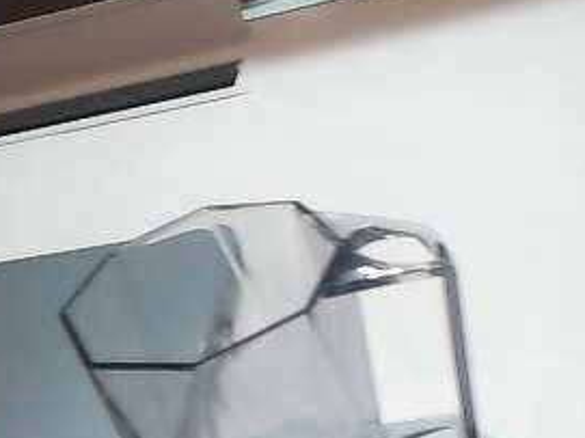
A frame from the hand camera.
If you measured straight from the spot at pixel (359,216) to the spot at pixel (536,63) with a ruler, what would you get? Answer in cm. 17.6 cm.
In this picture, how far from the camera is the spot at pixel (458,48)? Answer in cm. 63.6 cm.
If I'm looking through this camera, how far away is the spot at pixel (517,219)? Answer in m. 0.444 m.
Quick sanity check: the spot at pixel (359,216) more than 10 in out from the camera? Yes.
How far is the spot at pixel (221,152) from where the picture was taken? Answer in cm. 59.5 cm.
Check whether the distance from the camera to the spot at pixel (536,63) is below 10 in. No.
